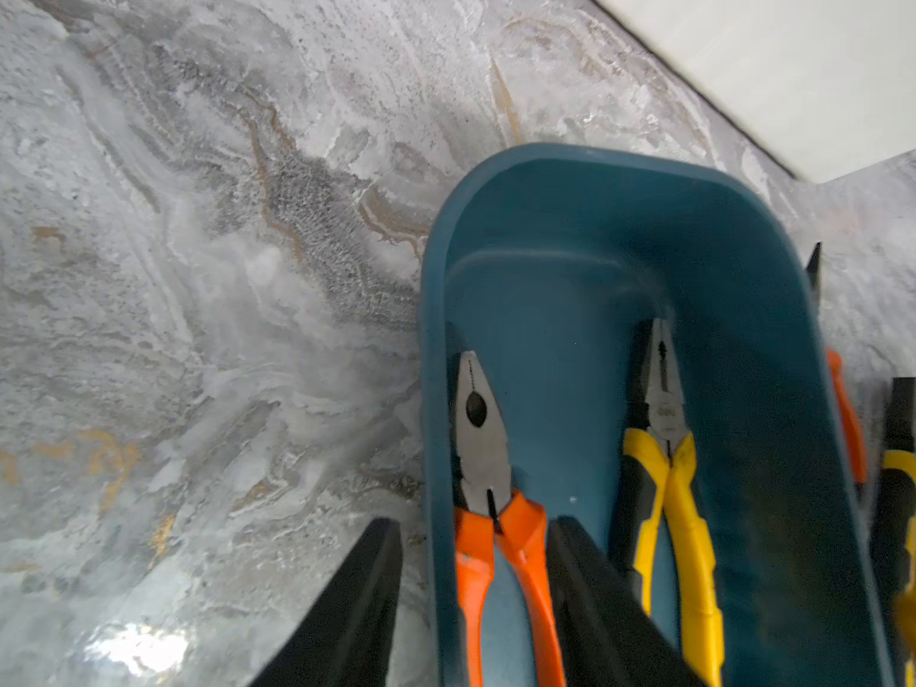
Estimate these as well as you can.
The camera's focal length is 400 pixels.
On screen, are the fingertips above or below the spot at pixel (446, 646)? Above.
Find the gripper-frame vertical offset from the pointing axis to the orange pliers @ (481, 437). Down 2.1 centimetres.
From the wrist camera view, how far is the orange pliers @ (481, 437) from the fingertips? About 6.1 centimetres.
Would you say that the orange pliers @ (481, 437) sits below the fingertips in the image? No.
